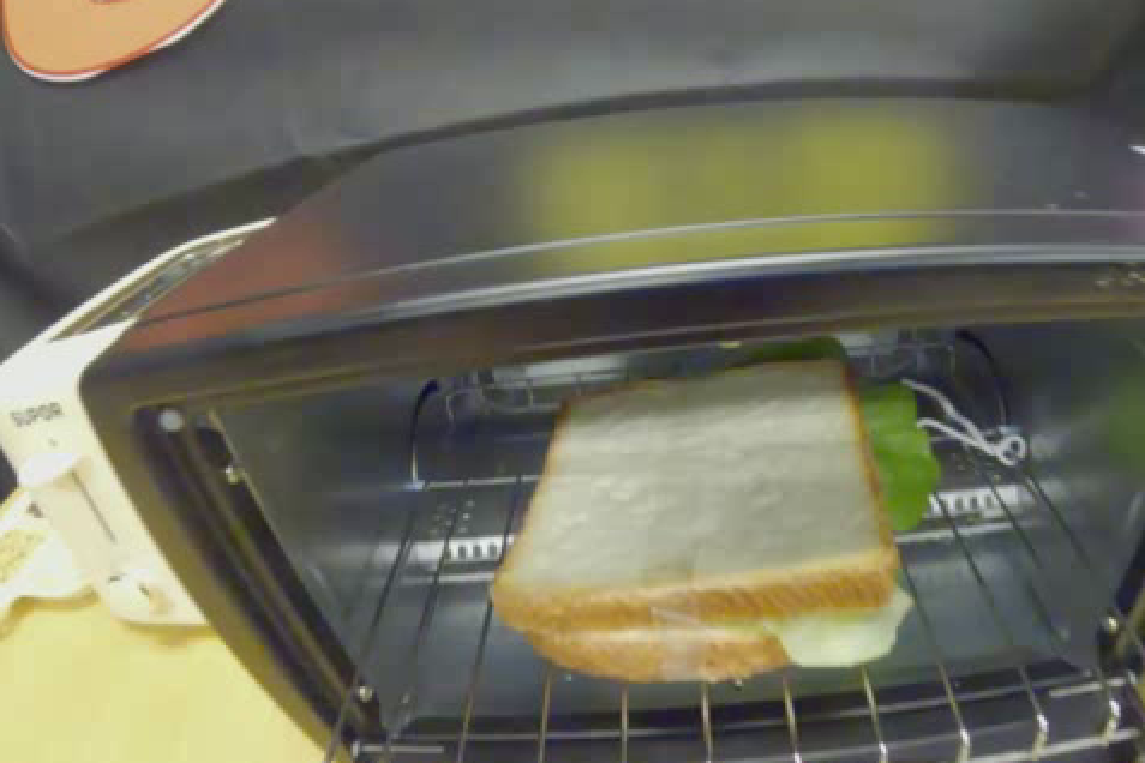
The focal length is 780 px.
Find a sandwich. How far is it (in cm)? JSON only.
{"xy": [699, 565], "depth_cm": 18.9}
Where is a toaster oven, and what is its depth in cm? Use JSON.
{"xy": [445, 301], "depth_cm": 12.8}
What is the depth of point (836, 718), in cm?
22.2
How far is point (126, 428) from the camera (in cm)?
14.2
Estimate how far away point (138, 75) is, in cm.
44.2
